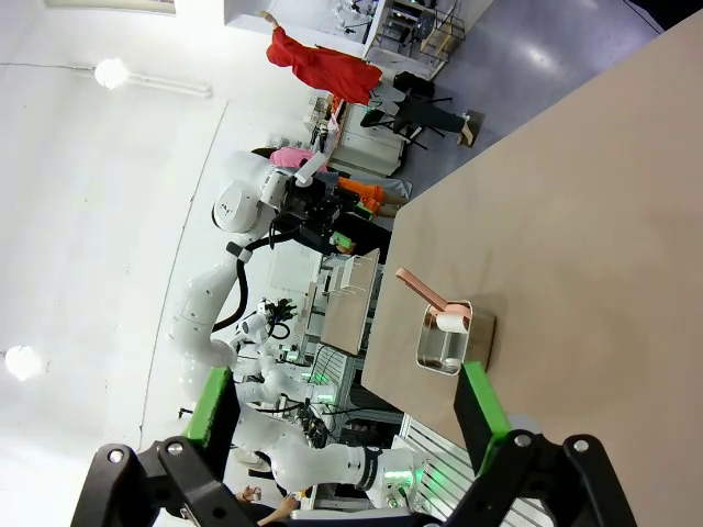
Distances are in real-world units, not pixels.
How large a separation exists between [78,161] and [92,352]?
2642 mm

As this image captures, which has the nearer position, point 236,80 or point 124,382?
point 124,382

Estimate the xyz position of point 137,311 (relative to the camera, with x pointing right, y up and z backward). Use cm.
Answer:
(-283.8, -55.1, -472.2)

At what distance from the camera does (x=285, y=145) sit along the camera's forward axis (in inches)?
219.66

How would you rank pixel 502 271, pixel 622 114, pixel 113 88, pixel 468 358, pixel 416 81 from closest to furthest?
pixel 622 114 → pixel 468 358 → pixel 502 271 → pixel 416 81 → pixel 113 88

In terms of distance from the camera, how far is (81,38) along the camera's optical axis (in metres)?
3.810

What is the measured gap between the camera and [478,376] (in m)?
0.137

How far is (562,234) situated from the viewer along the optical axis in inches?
20.41

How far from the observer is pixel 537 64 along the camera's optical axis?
2.050 m

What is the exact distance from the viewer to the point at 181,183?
5039 mm

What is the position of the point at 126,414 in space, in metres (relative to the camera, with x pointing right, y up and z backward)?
(-3.038, -1.946, -4.516)

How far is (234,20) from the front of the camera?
3887 mm

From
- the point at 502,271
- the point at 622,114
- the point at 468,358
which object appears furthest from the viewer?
the point at 502,271

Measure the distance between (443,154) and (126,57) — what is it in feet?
14.611

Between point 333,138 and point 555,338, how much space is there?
389.5 centimetres

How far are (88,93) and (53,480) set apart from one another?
18.607 ft

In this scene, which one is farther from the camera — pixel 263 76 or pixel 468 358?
pixel 263 76

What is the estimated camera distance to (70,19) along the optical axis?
3.412 meters

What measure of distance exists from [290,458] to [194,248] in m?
4.654

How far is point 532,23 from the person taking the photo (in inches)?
84.61

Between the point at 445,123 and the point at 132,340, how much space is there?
454.2 centimetres

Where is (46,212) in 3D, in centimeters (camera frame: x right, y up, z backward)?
(-422.2, 78.4, -431.0)

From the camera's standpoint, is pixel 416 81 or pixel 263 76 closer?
pixel 416 81
